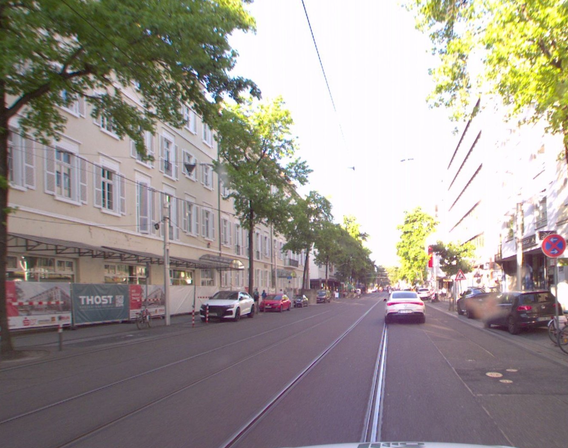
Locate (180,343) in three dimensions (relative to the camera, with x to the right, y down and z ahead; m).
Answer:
(-3.10, 3.76, 13.74)

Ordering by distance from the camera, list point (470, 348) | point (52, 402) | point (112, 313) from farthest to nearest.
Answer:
point (112, 313)
point (470, 348)
point (52, 402)

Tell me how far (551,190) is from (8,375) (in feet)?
74.4

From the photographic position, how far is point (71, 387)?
7576mm

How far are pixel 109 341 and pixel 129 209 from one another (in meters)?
11.3

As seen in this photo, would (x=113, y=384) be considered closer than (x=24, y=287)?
Yes

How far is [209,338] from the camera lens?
14393 millimetres

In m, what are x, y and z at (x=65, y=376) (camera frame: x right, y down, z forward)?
(-4.03, 2.95, 8.81)

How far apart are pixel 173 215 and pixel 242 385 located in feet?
80.3

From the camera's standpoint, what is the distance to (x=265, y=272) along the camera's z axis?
157 ft

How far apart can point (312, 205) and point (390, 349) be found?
39.7m

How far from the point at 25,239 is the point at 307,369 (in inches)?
542

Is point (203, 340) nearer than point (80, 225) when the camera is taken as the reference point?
Yes

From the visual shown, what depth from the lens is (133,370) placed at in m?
8.84

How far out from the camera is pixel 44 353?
1289cm

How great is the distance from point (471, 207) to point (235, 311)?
94.2ft

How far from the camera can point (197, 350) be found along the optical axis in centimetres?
1129

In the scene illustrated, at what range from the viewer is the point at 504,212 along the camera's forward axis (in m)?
26.0

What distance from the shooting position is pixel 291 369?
783 cm

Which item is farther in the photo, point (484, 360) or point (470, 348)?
point (470, 348)

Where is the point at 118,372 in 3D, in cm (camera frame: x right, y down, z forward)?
(-316, 297, 894)

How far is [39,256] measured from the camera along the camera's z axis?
1987 centimetres

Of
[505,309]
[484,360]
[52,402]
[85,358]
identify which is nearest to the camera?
[52,402]
